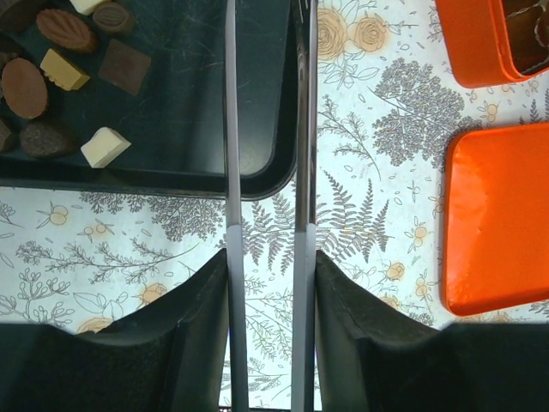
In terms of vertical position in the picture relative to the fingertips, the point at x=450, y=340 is further down.
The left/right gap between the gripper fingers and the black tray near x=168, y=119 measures 80 mm left.
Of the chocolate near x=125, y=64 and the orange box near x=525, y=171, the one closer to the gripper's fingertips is the chocolate.
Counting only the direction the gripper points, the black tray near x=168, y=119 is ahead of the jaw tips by 147 mm.
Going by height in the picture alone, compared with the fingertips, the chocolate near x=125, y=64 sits higher.
